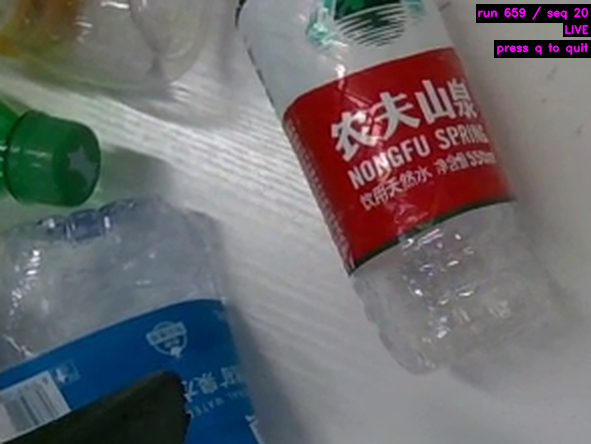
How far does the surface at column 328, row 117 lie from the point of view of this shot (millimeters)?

It's about 236 mm away.

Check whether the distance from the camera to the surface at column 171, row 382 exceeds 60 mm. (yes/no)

yes

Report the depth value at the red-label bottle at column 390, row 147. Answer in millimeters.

227 mm from the camera.

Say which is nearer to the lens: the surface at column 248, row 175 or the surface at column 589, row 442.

The closer one is the surface at column 589, row 442.

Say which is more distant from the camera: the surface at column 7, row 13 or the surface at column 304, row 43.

The surface at column 7, row 13.

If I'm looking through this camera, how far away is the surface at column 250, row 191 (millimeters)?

Depth: 303 mm.

